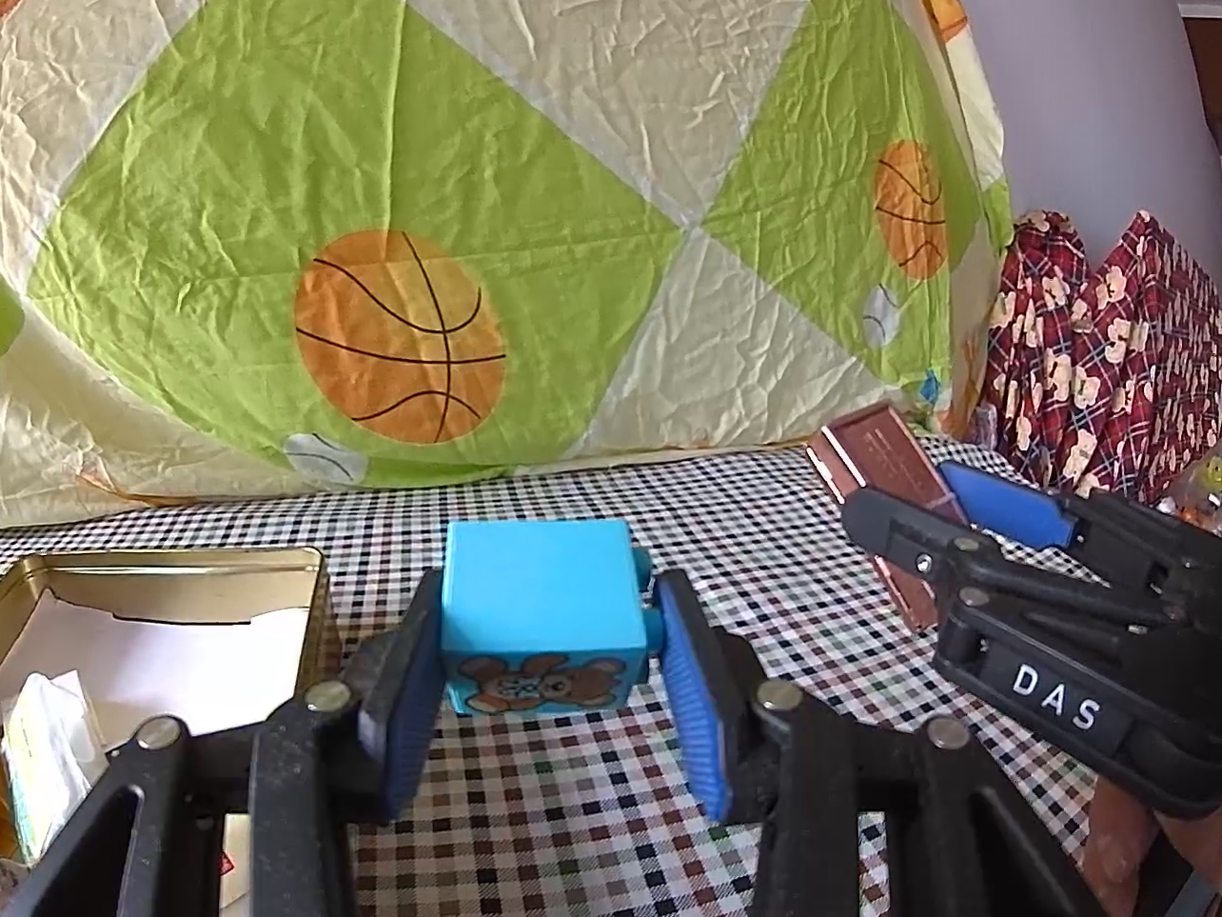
**Question:** What gripper opening do I need for the blue cube? Report lengths in cm.
**Answer:** About 4.1 cm.

**Question:** Camera distance of the blue cube? Report lengths in cm.
**Answer:** About 10.5 cm.

